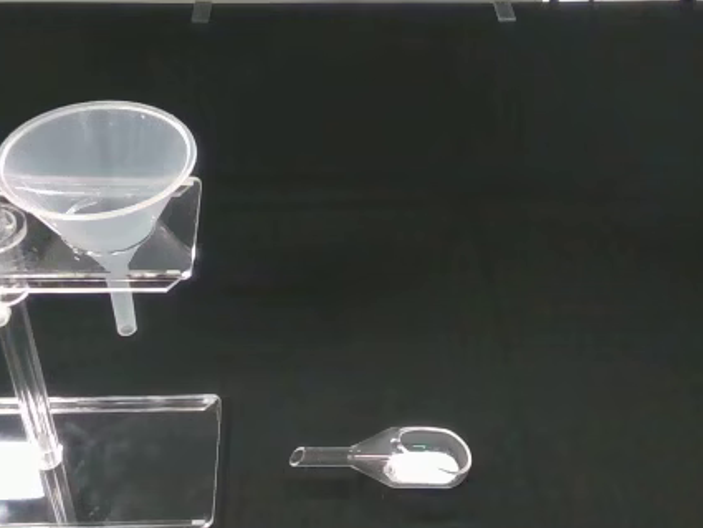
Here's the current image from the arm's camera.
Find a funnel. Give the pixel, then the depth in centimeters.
<98, 176>, 49.4 centimeters
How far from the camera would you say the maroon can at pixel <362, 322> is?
I can't answer that: there isn't a maroon can in the photo.
